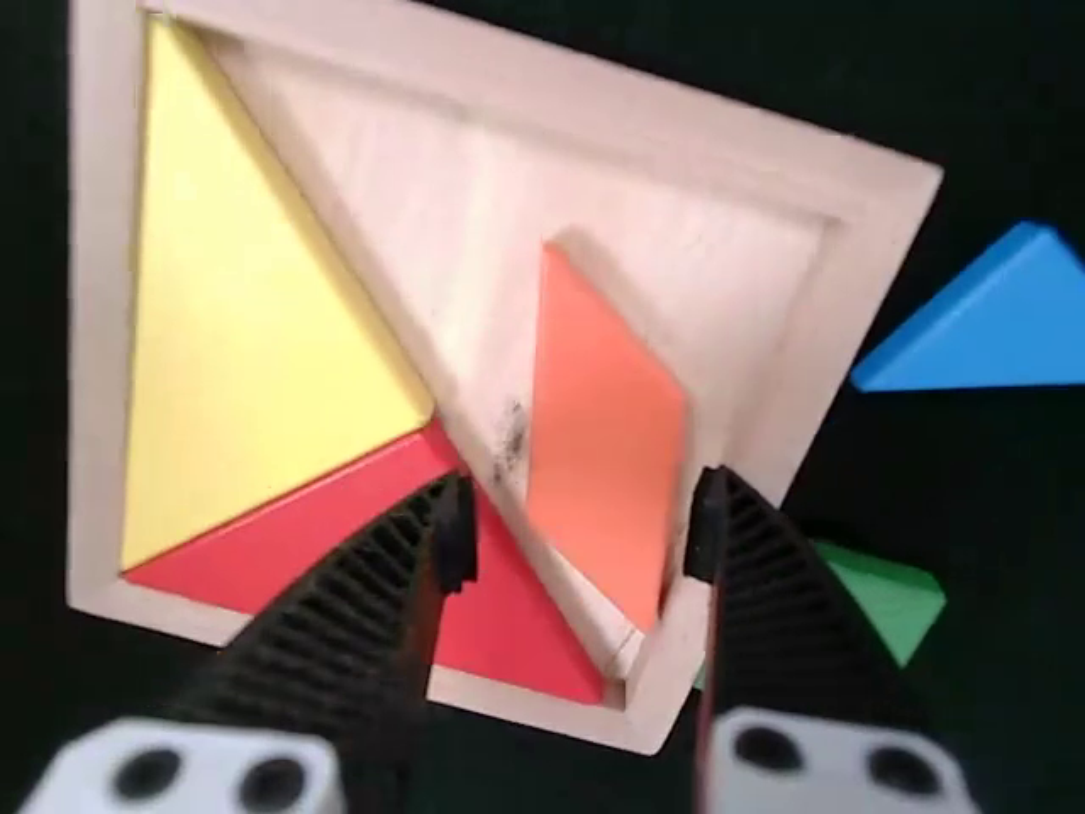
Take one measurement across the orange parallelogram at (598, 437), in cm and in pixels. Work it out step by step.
Real size ≈ 2.6 cm
Edges: (532, 434), (684, 443)
Size in the image = √((684 − 532)² + (443 − 434)²) = 152 px
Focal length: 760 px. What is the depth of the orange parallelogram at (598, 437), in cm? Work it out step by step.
Distance from the camera = focal length × real size / size in the image = 760 × 2.6 / 152 = 13.0 cm
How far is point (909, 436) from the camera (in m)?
0.132
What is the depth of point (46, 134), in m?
0.116
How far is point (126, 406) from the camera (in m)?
0.131
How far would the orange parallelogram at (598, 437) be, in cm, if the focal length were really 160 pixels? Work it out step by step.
Distance from the camera = focal length × real size / size in the image = 160 × 2.6 / 152 = 2.7 cm
